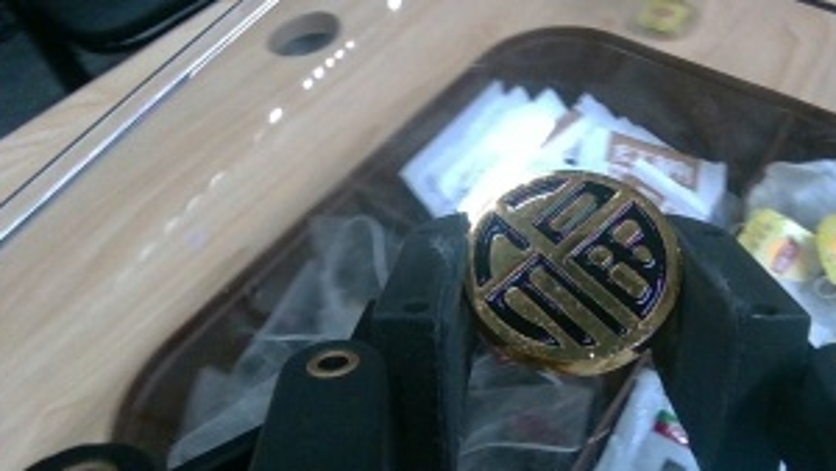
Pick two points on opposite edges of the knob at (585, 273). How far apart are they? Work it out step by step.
Actual size ≈ 3.3 cm
Edges: (471, 245), (679, 297)
Apparent size = √((679 − 471)² + (297 − 245)²) = 214 px
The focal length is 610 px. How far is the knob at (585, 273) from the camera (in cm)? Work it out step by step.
Distance = focal length × actual size ÷ apparent size = 610 × 3.3 ÷ 214 = 9.4 cm
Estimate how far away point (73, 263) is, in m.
0.30
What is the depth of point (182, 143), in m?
0.34
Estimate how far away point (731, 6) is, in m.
0.38
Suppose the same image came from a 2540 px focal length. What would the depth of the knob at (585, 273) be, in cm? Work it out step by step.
Distance = focal length × actual size ÷ apparent size = 2540 × 3.3 ÷ 214 = 39.2 cm
